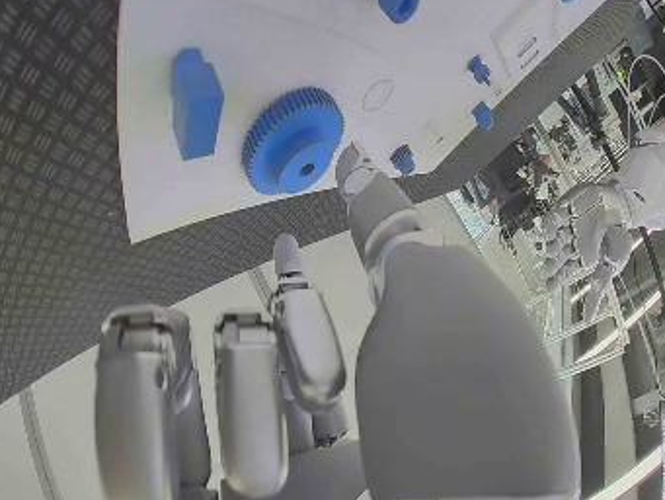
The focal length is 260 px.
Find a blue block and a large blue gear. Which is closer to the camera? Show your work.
Blue block: pixel (197, 92), depth ≈ 6.1 cm
Large blue gear: pixel (295, 141), depth ≈ 11.9 cm
Comparison: 6.1 < 11.9
Closer to the camera: blue block
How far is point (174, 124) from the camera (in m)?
0.072
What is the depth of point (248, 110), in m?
0.104
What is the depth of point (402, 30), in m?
0.114
